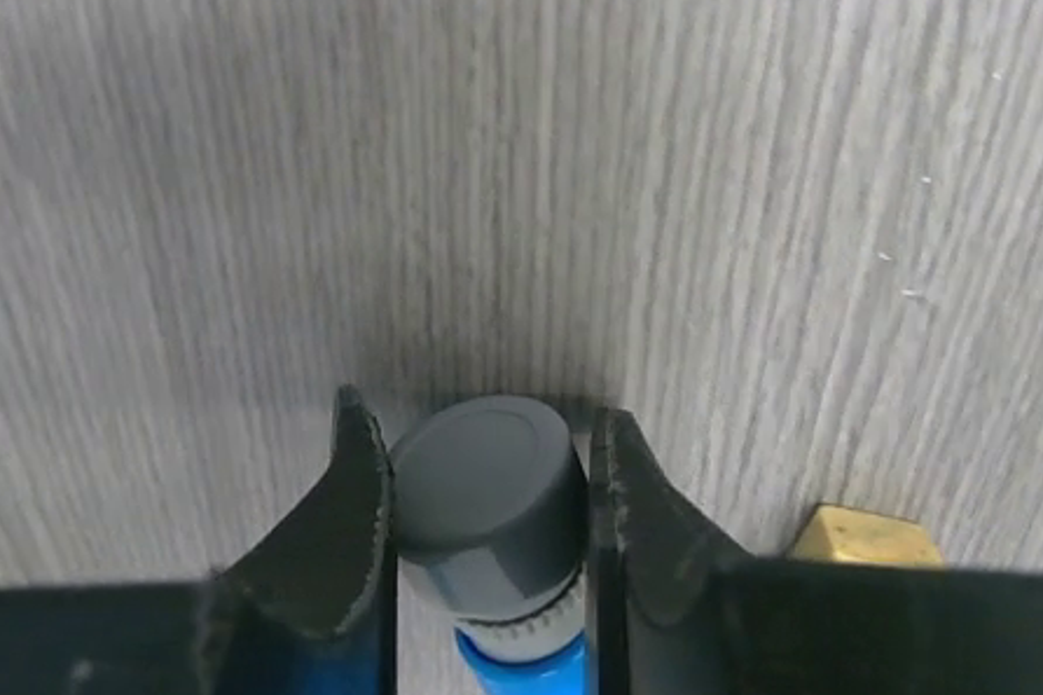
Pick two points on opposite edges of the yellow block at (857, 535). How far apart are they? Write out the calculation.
True size ≈ 2.4 cm
Edge pixels: (802, 531), (932, 541)
Apparent size = √((932 - 802)² + (541 - 531)²) = 130 px
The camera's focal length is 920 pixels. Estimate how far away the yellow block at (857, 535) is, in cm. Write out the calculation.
Depth = focal length · true size / apparent size = 920 · 2.4 / 130 = 17.0 cm
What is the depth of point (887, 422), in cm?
15.7
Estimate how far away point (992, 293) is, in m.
0.143
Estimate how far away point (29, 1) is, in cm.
11.7
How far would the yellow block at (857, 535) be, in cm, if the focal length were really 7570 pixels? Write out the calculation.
Depth = focal length · true size / apparent size = 7570 · 2.4 / 130 = 139.8 cm
